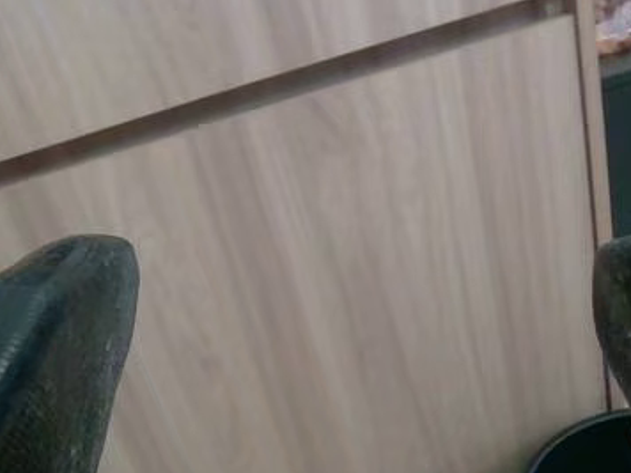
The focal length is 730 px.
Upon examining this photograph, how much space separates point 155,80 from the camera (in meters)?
0.55

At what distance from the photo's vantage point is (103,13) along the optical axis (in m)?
0.52

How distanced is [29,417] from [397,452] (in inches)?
29.54

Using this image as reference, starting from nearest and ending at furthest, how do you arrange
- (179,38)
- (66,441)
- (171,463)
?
(66,441) < (179,38) < (171,463)

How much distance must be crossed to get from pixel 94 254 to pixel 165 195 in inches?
20.11

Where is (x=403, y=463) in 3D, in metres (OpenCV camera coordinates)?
(0.094, 0.244, 0.783)

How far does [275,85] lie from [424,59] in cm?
12.6

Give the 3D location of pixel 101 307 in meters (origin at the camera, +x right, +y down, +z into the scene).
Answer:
(-0.025, 0.008, 0.086)

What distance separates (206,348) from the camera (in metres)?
0.66

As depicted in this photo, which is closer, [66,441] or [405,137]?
[66,441]

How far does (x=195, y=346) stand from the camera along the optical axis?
660mm

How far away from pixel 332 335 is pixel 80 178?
0.28 meters

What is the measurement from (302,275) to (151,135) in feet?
0.61

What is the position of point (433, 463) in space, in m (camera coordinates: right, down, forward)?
(0.128, 0.247, 0.793)

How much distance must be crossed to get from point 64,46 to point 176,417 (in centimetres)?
35.7

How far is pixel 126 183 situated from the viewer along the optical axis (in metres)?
0.58

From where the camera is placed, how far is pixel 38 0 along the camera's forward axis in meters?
0.51

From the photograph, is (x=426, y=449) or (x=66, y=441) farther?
(x=426, y=449)

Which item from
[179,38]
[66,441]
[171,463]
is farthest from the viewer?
[171,463]

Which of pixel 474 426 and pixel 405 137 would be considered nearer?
pixel 405 137

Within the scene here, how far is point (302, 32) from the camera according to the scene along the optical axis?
55.7cm

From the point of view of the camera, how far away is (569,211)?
688 mm

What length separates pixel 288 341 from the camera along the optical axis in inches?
26.80
